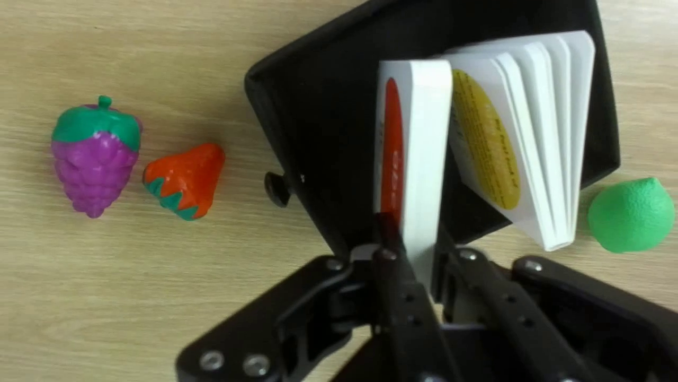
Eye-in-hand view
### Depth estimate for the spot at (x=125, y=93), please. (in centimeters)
24.8 centimetres

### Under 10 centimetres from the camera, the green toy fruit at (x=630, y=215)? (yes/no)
No

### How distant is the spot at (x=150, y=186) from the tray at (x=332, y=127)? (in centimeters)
11.9 centimetres

